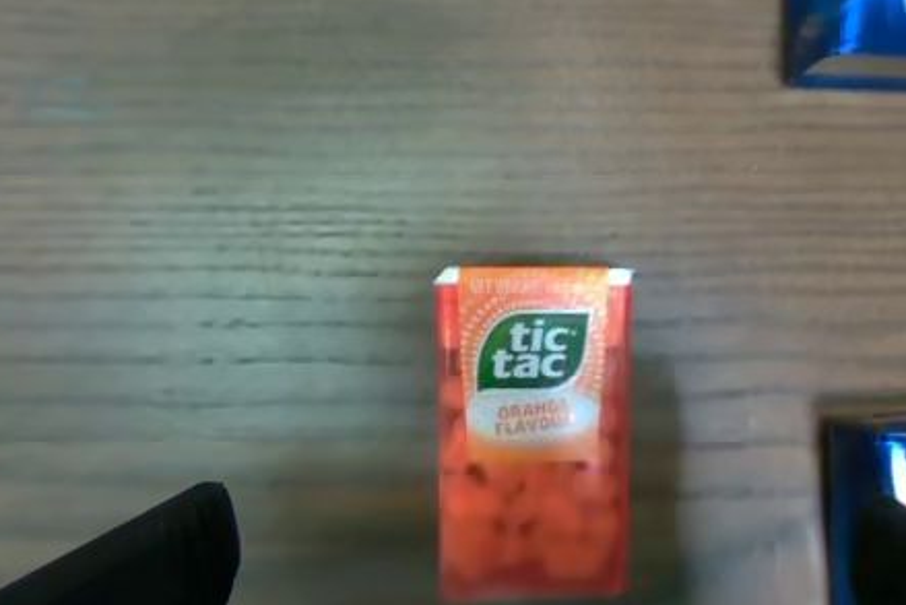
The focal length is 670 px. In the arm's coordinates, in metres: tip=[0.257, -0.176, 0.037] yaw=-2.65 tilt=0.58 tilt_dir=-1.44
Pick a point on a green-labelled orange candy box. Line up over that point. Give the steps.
Green-labelled orange candy box: pixel (533, 432)
Spot straight below the gripper: (507, 493)
Gap right in the image ≈ 0.004 m
Gap up in the image ≈ 0.012 m
Image right, in the arm's axes = (cos(yaw), sin(yaw)) = (cos(-2.65), sin(-2.65)) = (-0.882, -0.472)
Image up, in the arm's axes = (-sin(yaw), cos(yaw)) = (0.472, -0.882)
Move = gap right × image right + gap up × image up = 0.004 × (-0.882, -0.472) + 0.012 × (0.472, -0.882) = (0.002, -0.012) m
Target = tip + move = (0.257, -0.176) + (0.002, -0.012) = (0.259, -0.188) m
Length of the move = √(0.002² + (-0.012)²) = 0.012 m
Lined up before the move (within 0.02 m)? 0.012 < 0.02, so yes
